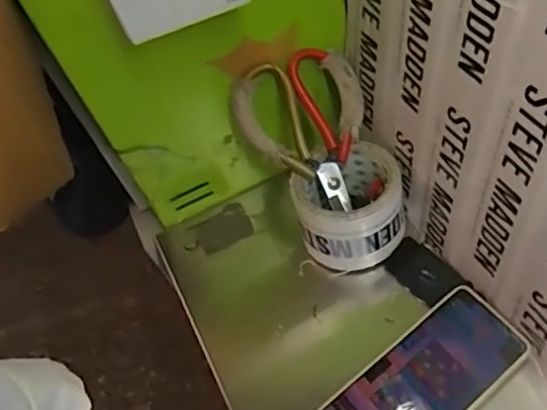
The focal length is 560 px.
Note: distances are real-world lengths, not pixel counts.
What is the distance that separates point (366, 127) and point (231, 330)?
0.395m

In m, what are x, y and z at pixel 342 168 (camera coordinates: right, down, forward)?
(0.068, -0.035, 0.528)

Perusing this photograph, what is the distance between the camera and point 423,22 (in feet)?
1.291

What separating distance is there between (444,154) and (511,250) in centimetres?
9.2

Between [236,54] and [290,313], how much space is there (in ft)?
1.363

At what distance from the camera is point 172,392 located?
130.8 centimetres

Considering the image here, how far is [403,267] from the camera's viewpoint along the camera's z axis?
0.493m

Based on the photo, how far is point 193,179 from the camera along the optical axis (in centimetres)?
56.3

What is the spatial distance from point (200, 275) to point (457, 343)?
1.026 feet

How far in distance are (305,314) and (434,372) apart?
1.229 ft

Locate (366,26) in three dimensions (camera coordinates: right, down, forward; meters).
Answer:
(0.080, -0.152, 0.467)

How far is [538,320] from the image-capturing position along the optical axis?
392 millimetres

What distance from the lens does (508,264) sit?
401mm

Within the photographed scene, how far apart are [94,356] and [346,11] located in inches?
44.38

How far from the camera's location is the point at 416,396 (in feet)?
1.353

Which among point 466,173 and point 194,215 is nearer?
point 466,173

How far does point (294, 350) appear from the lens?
0.798 m

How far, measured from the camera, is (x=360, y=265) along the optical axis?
0.500 metres

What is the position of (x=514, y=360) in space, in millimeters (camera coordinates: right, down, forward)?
(185, 120, 402)

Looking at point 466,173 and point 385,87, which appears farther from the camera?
point 385,87

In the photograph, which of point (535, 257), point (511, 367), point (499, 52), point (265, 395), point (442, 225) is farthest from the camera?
point (265, 395)

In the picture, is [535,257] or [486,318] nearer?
[535,257]

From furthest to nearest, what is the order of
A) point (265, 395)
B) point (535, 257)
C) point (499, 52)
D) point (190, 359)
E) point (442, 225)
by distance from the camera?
point (190, 359)
point (265, 395)
point (442, 225)
point (535, 257)
point (499, 52)
